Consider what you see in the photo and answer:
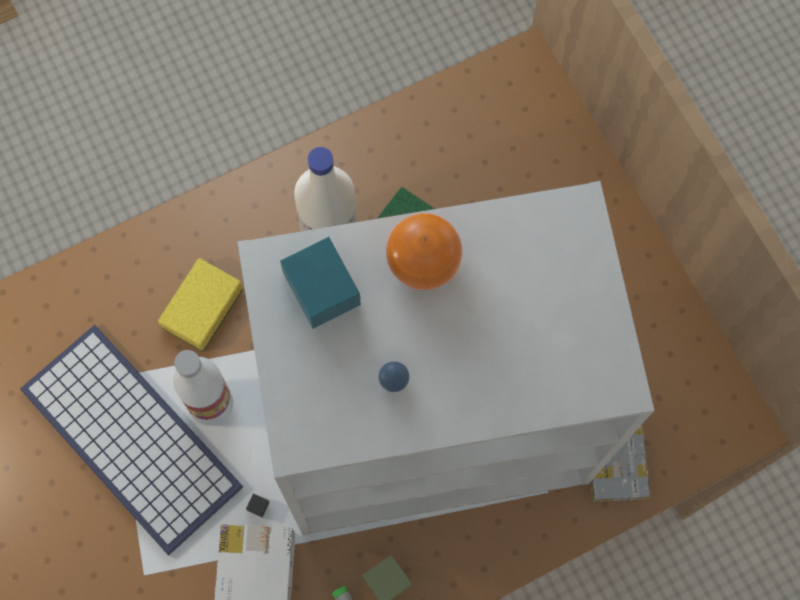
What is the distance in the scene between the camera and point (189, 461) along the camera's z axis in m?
1.819

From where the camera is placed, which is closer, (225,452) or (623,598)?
(225,452)

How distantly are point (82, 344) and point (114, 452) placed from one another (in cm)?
15.5

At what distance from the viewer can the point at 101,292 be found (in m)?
1.901

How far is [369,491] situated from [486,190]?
50.3cm

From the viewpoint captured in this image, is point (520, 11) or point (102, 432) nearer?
point (102, 432)

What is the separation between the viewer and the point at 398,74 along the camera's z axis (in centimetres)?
279.6

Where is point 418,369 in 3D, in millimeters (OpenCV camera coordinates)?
(19, 70, 1390)

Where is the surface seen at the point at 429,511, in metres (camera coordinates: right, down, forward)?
(0.038, 0.276, 1.814)

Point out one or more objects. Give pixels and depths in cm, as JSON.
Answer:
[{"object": "block", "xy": [257, 505], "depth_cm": 179.9}, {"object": "keyboard", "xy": [131, 439], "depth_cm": 183.0}]

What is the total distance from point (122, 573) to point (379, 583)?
336 millimetres

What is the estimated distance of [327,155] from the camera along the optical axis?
1.637 meters

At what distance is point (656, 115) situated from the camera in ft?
5.745

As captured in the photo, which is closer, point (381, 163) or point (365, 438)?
point (365, 438)

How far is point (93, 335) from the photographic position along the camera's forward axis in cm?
186.6

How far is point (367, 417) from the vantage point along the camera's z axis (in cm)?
137.6

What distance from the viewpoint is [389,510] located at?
1.809m

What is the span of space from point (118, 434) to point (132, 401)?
0.155 ft
